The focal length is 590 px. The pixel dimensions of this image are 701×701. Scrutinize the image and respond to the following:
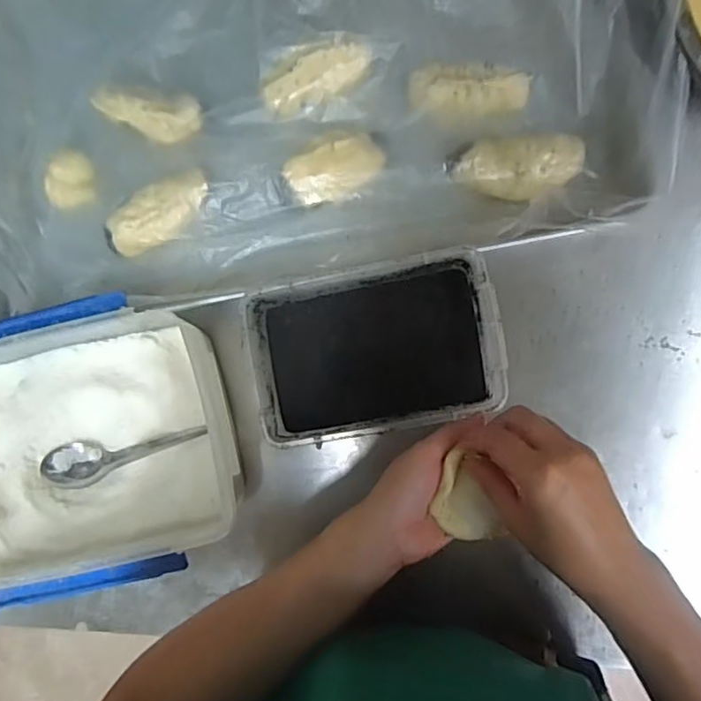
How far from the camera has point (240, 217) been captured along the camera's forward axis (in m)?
0.548

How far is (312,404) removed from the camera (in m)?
0.552

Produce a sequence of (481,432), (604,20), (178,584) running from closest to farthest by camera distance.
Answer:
1. (481,432)
2. (604,20)
3. (178,584)

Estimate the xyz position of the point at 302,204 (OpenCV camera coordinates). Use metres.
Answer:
(-0.044, -0.131, 0.552)

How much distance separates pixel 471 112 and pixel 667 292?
237 mm

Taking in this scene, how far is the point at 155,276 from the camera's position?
0.586 m

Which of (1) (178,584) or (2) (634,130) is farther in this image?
(1) (178,584)

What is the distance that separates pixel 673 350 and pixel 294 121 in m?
0.400

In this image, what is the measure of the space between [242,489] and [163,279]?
22.0 centimetres

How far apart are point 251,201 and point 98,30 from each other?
0.247 m

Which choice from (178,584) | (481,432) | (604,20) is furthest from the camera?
(178,584)

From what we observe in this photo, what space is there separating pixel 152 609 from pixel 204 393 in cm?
24.8

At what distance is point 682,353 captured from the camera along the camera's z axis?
1.777ft

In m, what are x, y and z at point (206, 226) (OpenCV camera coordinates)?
(-0.134, -0.113, 0.557)

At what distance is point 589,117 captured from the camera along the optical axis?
53.5cm

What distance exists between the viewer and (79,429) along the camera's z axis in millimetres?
549

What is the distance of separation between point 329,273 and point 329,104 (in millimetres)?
155

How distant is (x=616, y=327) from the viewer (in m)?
0.548

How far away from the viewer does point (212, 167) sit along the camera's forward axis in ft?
1.855

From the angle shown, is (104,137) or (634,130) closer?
(634,130)

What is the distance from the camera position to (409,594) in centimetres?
46.2

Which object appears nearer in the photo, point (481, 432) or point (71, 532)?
point (481, 432)

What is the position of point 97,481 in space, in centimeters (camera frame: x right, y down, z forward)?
(-24.3, 12.6, 55.2)
